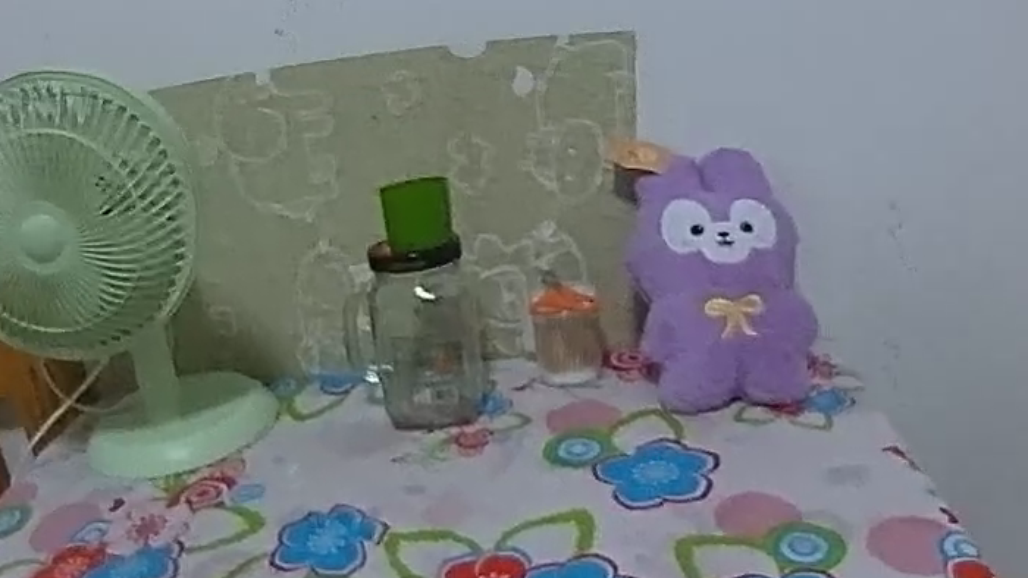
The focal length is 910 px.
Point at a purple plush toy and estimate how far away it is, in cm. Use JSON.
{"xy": [711, 257], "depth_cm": 69.1}
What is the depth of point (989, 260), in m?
0.814
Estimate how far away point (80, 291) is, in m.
0.561
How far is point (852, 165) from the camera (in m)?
0.775
